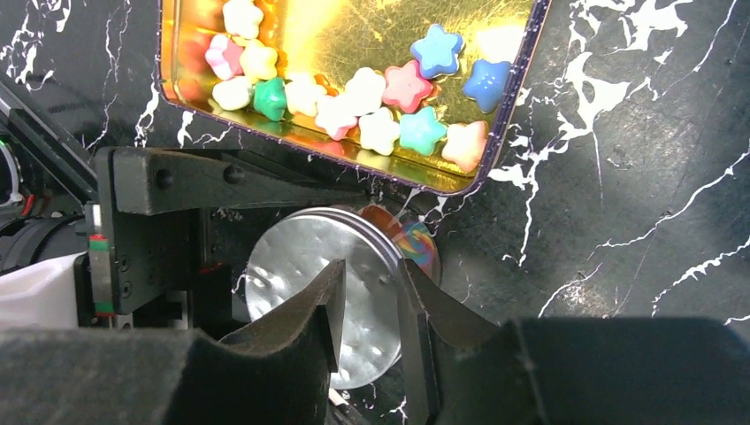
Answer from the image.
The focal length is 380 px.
Input: What's the camera's distance to the silver lid at column 321, row 235?
Output: 164 mm.
Input: The distance from the gripper fingertips to the tin at column 332, row 37 is what?
Output: 131 mm.
Input: Should the TCP slide left or right to align with the silver lid at column 321, row 235?
Output: Left.
